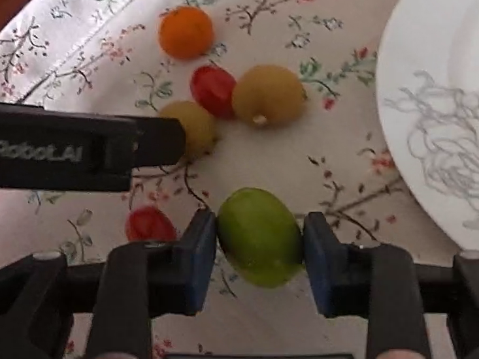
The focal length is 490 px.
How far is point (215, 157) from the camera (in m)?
0.22
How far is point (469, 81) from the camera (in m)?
0.19
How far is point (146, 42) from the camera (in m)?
0.29
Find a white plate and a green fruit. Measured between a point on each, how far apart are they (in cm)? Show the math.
White plate: pixel (453, 35), depth ~ 20.0 cm
Green fruit: pixel (261, 235), depth ~ 12.9 cm
Offset in the image plane ~ 10.9 cm
Depth offset = 20.0 - 12.9 = 7.1 cm
Total distance = sqrt(offset in the image plane**2 + depth offset**2) = sqrt(10.9**2 + 7.1**2) = 13.0 cm
